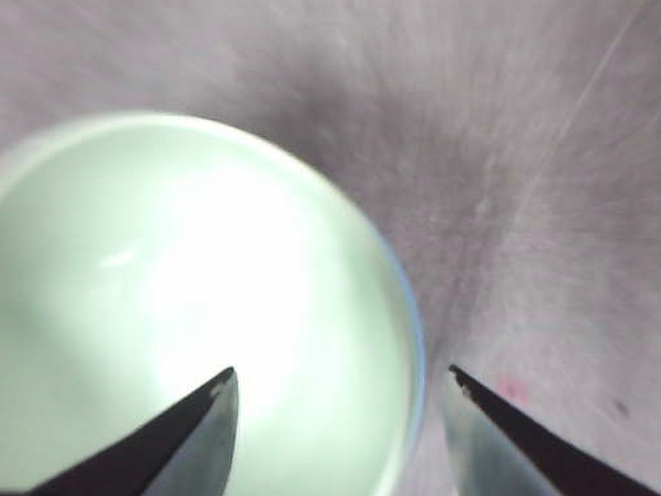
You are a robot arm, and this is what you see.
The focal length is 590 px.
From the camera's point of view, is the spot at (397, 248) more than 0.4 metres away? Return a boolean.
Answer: False
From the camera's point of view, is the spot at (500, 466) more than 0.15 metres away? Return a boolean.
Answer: False
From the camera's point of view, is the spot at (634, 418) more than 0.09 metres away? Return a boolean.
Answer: True
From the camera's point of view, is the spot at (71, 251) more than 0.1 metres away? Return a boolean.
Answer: True
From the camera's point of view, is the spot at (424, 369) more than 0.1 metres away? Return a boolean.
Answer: True
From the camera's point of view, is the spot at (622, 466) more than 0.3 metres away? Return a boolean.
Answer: False
